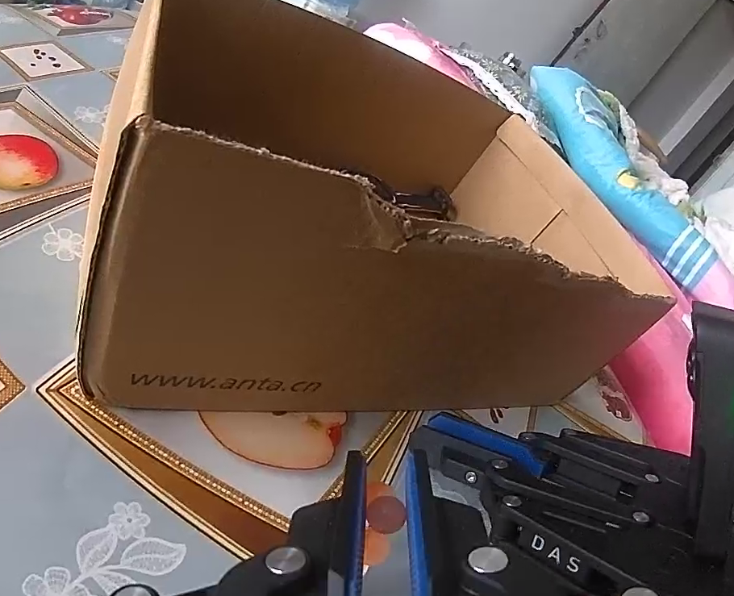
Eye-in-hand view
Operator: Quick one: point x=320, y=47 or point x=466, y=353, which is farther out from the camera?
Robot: Point x=320, y=47
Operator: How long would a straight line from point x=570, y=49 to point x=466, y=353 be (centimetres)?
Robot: 281.0 cm
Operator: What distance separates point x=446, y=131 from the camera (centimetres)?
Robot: 37.7 cm
